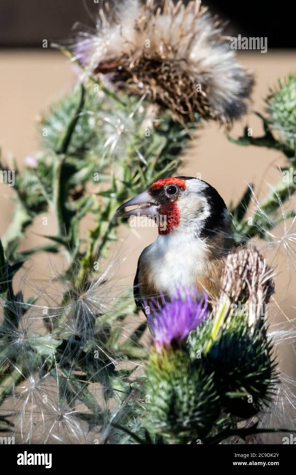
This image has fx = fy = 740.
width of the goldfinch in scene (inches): 2
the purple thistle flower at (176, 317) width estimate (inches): 1
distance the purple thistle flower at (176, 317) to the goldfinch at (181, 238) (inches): 2
